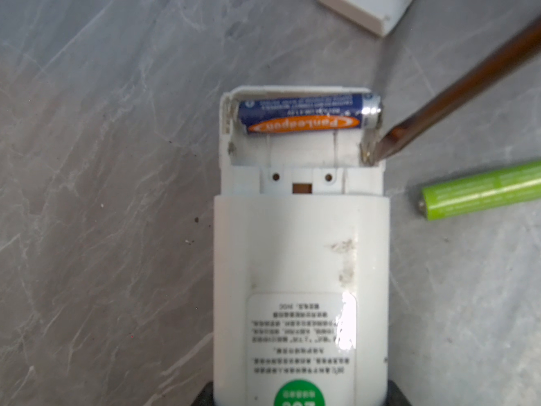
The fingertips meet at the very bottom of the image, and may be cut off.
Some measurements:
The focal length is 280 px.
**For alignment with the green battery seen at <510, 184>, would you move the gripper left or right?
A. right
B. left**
A

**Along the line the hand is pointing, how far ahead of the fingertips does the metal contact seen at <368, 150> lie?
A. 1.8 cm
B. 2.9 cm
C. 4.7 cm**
B

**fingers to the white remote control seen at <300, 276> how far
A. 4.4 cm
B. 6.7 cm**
A

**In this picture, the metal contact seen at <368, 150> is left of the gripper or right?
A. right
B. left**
A

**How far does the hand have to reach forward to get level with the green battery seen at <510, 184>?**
1.4 cm

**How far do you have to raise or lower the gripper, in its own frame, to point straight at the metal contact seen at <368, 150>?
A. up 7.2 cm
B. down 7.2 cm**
A

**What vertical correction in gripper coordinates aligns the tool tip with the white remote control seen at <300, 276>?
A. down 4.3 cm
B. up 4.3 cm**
B

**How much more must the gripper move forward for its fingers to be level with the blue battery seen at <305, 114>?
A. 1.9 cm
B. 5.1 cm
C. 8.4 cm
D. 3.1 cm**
D

